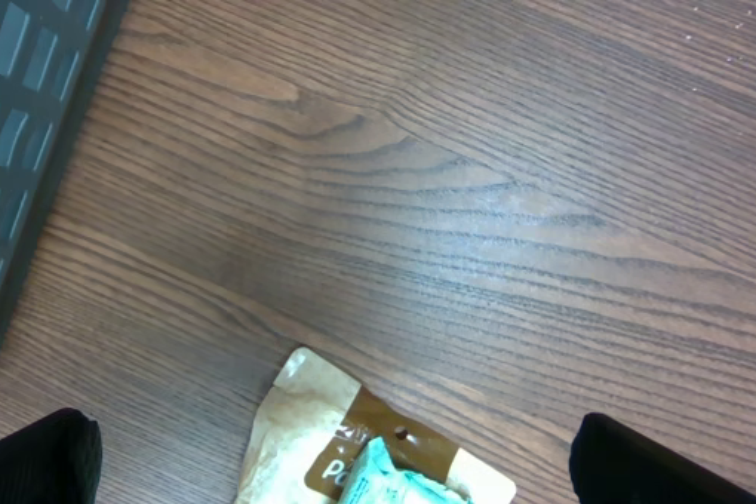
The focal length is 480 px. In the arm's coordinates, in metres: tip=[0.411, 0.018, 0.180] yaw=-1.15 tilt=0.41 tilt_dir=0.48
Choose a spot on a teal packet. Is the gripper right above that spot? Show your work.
Teal packet: at (396, 503)
Going straight down, the gripper lands at: (332, 312)
Error right in the picture ≈ 0.034 m
Error up in the picture ≈ -0.094 m
Picture right, in the arm's axes = (cos(yaw), sin(yaw)) = (cos(-1.15), sin(-1.15)) = (0.408, -0.913)
Picture up, in the arm's axes = (-sin(yaw), cos(yaw)) = (0.913, 0.408)
Move = error right × picture right + error up × picture up = 0.034 × (0.408, -0.913) + (-0.094) × (0.913, 0.408) = (-0.072, -0.069) m
Target = tip + move = (0.411, 0.018) + (-0.072, -0.069) = (0.339, -0.051) m
Length of the move = √((-0.072)² + (-0.069)²) = 0.100 m
Lined up (within 0.02 m)? 0.100 ≥ 0.02, so no
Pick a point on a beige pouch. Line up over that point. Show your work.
Beige pouch: at (323, 415)
Going straight down, the gripper lands at: (332, 312)
Error right in the picture ≈ -0.005 m
Error up in the picture ≈ -0.055 m
Picture right, in the arm's axes = (cos(yaw), sin(yaw)) = (cos(-1.15), sin(-1.15)) = (0.408, -0.913)
Picture up, in the arm's axes = (-sin(yaw), cos(yaw)) = (0.913, 0.408)
Move = error right × picture right + error up × picture up = -0.005 × (0.408, -0.913) + (-0.055) × (0.913, 0.408) = (-0.052, -0.018) m
Target = tip + move = (0.411, 0.018) + (-0.052, -0.018) = (0.359, 0.000) m
Length of the move = √((-0.052)² + (-0.018)²) = 0.055 m
Lined up before moving (within 0.02 m)? 0.055 ≥ 0.02, so no
